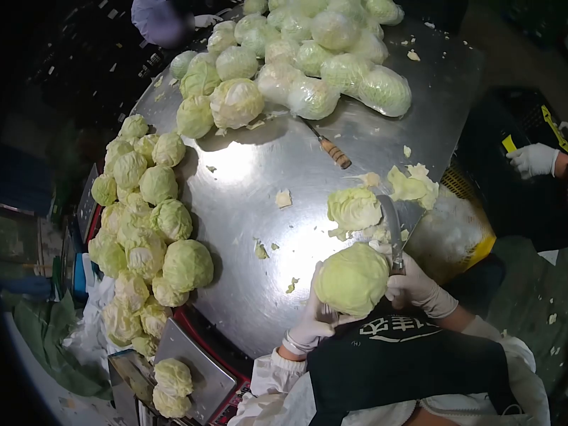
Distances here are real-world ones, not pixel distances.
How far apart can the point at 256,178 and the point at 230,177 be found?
0.272 ft

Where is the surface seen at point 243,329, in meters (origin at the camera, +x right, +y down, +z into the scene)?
(-0.118, 0.298, 0.509)

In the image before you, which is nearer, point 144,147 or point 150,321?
point 150,321

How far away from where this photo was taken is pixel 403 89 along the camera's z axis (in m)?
0.384

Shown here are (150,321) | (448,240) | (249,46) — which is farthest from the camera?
(448,240)

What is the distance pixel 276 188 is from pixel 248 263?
19.4 cm

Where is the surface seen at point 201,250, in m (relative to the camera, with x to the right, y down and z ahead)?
(-0.204, 0.087, 0.500)

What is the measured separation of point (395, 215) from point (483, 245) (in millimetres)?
682

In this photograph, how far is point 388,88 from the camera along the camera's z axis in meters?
0.388

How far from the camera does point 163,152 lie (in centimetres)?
59.3

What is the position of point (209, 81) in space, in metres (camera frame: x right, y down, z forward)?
(-0.270, -0.432, 0.606)

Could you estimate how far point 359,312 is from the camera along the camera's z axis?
28.4cm

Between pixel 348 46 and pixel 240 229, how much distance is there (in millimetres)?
569

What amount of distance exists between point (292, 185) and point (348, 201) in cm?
14.3

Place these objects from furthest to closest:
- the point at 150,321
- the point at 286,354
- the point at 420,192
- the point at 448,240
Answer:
the point at 448,240 > the point at 150,321 > the point at 420,192 > the point at 286,354

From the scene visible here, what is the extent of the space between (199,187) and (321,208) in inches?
14.74

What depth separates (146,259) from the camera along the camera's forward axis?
0.458 m

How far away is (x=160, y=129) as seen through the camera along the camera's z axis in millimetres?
827

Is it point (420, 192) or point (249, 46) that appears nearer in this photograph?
point (420, 192)

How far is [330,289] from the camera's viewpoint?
0.954 feet

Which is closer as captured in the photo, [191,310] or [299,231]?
[299,231]

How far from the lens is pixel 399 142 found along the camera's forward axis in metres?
0.457

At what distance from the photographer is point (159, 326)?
52.8 cm
